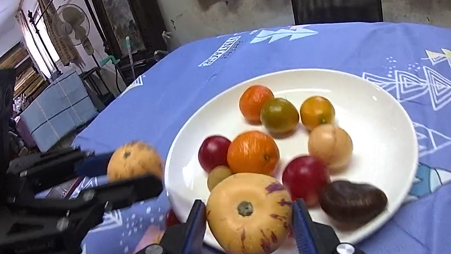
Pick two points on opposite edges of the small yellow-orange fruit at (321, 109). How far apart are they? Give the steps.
Real span ≈ 3.6 cm
Edge pixels: (300, 117), (333, 106)
Span in the image = √((333 − 300)² + (117 − 106)²) = 35 px
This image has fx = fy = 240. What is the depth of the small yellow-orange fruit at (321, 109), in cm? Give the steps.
Distance from the camera = focal length × real span / span in the image = 240 × 3.6 / 35 = 24.7 cm
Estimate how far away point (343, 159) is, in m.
0.191
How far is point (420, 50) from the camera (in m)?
0.321
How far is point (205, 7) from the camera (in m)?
1.339
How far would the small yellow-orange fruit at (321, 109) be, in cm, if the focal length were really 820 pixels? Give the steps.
Distance from the camera = focal length × real span / span in the image = 820 × 3.6 / 35 = 84.3 cm
